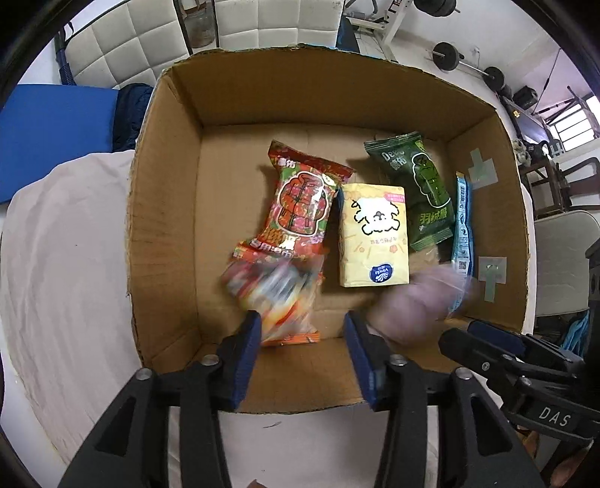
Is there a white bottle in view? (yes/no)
No

Locate a red packet and estimate the distance from the camera (inches).
<304, 195>, 8 in

Quick one: depth of the spot at pixel <200, 283> (inches)? Round it. Digits only.
9

The green packet at <424, 188> to the spot at pixel <327, 425>, how far (inches)? Round it. Digits only.
11

Tell me the distance from the camera to the spot at pixel <496, 235>. Use inches. Round it. Digits only.
7

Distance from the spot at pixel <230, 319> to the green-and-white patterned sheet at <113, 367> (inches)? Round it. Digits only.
Not in this picture

What's the range from the camera to the open cardboard box at <165, 225> (inches)? Round it. Digits only.
6

Quick one: depth of the blurred orange snack bag (inches)? Round it. Digits only.
7

